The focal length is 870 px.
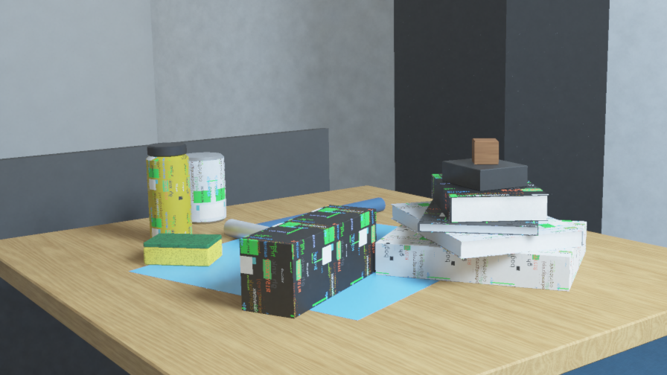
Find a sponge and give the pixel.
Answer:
(182, 249)

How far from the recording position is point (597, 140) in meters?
2.768

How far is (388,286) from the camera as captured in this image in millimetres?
1059

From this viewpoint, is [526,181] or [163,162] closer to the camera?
[526,181]

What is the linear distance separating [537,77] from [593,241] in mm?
1379

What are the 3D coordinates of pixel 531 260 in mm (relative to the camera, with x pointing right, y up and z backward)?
(235, -86, -1034)

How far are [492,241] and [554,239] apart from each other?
8.2 centimetres

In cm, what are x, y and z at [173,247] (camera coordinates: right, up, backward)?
(-21.3, -8.0, -116.8)

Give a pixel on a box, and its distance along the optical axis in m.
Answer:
(307, 260), 0.963 m

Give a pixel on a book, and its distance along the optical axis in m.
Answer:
(489, 203), 1.056 m

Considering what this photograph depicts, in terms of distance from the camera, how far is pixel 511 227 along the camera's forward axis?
40.89 inches

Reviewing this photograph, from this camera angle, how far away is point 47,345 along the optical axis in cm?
156.7

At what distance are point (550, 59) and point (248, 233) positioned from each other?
1.574 m

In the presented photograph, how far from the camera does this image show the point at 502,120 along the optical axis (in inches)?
98.96

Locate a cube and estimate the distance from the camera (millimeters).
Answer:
(484, 151), 1114 millimeters

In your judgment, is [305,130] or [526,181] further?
[305,130]

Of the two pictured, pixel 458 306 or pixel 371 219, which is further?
pixel 371 219

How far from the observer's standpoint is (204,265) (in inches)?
45.85

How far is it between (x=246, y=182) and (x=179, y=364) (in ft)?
3.149

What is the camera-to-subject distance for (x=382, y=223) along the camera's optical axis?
141.0cm

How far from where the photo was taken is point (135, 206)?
1.632 m
